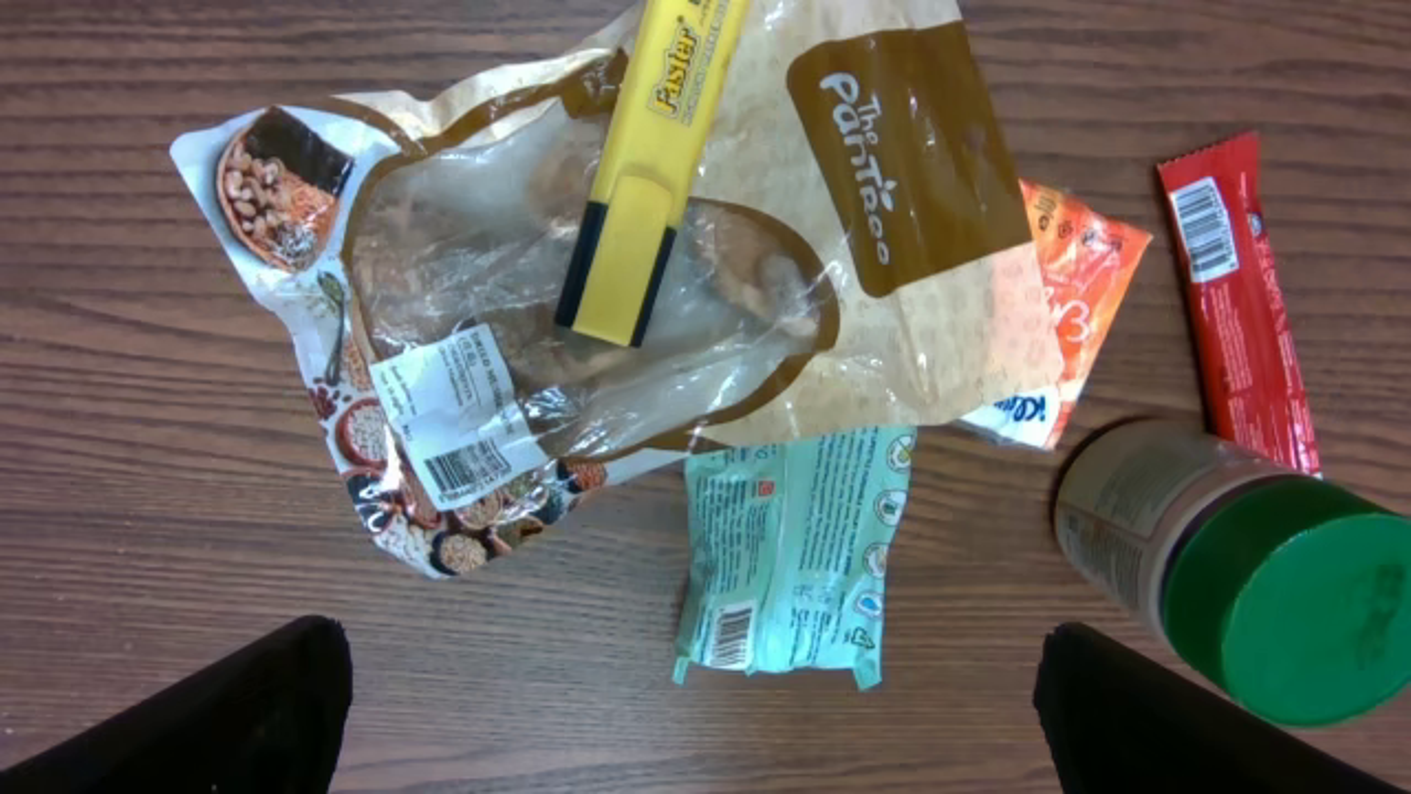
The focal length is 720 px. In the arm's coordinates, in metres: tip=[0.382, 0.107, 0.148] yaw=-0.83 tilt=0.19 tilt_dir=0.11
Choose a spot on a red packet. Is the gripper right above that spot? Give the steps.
Red packet: at (1257, 398)
Going straight down, the gripper lands at: (653, 400)
Gap right in the picture ≈ 0.212 m
Gap up in the picture ≈ -0.008 m
Picture right, in the arm's axes = (cos(yaw), sin(yaw)) = (cos(-0.83), sin(-0.83)) = (0.675, -0.738)
Picture up, in the arm's axes = (-sin(yaw), cos(yaw)) = (0.738, 0.675)
Move = gap right * picture right + gap up * picture up = 0.212 * (0.675, -0.738) + (-0.008) * (0.738, 0.675) = (0.137, -0.162) m
Goal = tip + move = (0.382, 0.107) + (0.137, -0.162) = (0.519, -0.055) m
Length of the move = sqrt(0.137^2 + (-0.162)^2) = 0.212 m
Lined up (within 0.02 m)? 0.212 >= 0.02, so no
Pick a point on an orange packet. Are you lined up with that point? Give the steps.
Orange packet: at (1090, 245)
Going straight down, the gripper lands at: (653, 400)
Gap right in the picture ≈ 0.134 m
Gap up in the picture ≈ 0.046 m
Picture right, in the arm's axes = (cos(yaw), sin(yaw)) = (cos(-0.83), sin(-0.83)) = (0.675, -0.738)
Picture up, in the arm's axes = (-sin(yaw), cos(yaw)) = (0.738, 0.675)
Move = gap right * picture right + gap up * picture up = 0.134 * (0.675, -0.738) + 0.046 * (0.738, 0.675) = (0.124, -0.068) m
Goal = tip + move = (0.382, 0.107) + (0.124, -0.068) = (0.506, 0.039) m
Length of the move = sqrt(0.124^2 + (-0.068)^2) = 0.141 m
Lined up (within 0.02 m)? 0.141 >= 0.02, so no
